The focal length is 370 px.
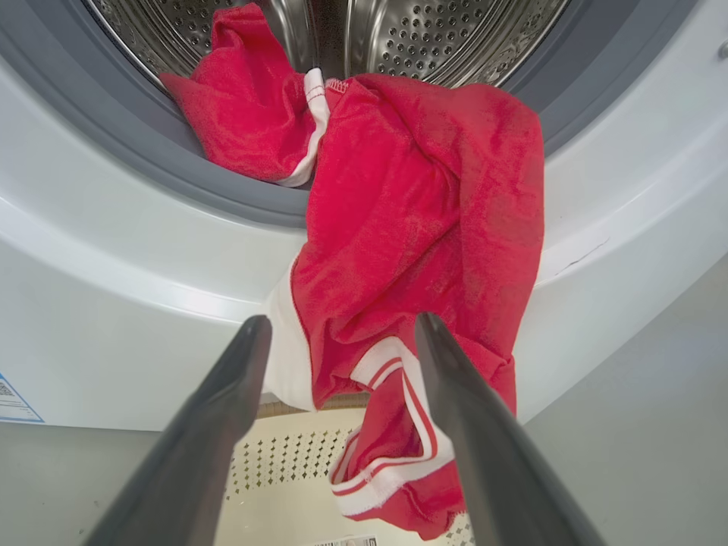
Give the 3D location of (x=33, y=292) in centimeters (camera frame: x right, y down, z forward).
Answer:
(-21.0, 1.3, 21.8)

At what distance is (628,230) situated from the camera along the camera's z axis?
8.57 inches

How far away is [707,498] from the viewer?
484mm

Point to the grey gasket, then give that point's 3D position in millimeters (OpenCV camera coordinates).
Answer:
(107,128), at (-136, -77, 184)

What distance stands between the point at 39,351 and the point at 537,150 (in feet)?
1.17

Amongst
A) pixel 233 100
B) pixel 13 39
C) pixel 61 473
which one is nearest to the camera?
pixel 13 39

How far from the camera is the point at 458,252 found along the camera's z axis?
0.613 ft

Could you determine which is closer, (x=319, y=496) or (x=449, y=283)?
(x=449, y=283)

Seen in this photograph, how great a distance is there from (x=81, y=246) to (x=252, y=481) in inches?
11.18

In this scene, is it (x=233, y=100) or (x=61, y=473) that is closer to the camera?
(x=233, y=100)

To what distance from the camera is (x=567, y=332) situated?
0.944 feet

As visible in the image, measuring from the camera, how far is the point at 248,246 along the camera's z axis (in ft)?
0.75

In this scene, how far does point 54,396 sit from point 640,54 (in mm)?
481

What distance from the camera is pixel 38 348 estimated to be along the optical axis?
261 mm

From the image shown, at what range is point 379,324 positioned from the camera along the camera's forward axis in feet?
0.64

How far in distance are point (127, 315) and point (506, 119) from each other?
0.834 ft

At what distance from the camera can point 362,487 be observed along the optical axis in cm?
19.8

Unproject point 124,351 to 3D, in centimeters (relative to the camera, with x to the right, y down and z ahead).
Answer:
(-18.1, 6.0, 26.9)

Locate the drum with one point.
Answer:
(425, 31)
